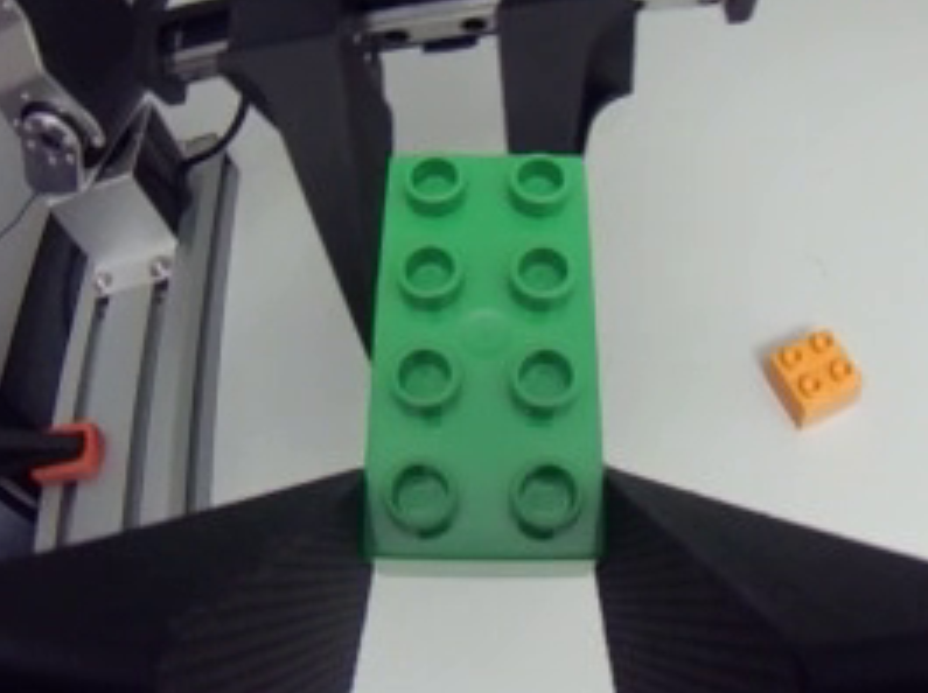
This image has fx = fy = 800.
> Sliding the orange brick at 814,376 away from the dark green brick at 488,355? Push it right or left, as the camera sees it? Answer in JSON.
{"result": "right"}
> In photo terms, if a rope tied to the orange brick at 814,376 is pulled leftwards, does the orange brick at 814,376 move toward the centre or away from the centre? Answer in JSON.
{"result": "toward the centre"}
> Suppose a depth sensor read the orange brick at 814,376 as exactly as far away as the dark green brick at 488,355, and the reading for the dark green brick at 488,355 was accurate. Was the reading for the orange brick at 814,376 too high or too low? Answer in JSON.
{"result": "too low"}
